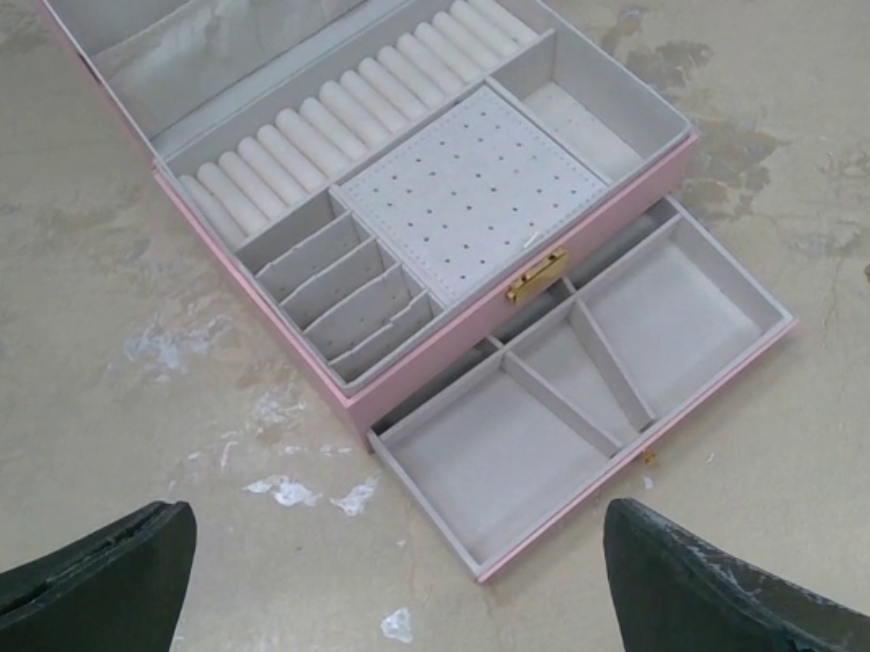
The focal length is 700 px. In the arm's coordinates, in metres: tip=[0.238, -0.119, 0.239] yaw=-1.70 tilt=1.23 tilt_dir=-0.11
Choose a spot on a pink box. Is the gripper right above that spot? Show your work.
Pink box: at (269, 269)
Where the gripper would land: (438, 617)
Gap right in the picture: about -0.078 m
Gap up in the picture: about 0.155 m
Picture right, in the arm's axes = (cos(yaw), sin(yaw)) = (cos(-1.70), sin(-1.70)) = (-0.129, -0.992)
Picture up, in the arm's axes = (-sin(yaw), cos(yaw)) = (0.992, -0.129)
Move = gap right * picture right + gap up * picture up = -0.078 * (-0.129, -0.992) + 0.155 * (0.992, -0.129) = (0.164, 0.057) m
Goal = tip + move = (0.238, -0.119) + (0.164, 0.057) = (0.402, -0.062) m
Distance to move = sqrt(0.164^2 + 0.057^2) = 0.174 m
Lined up (within 0.02 m)? 0.174 >= 0.02, so no
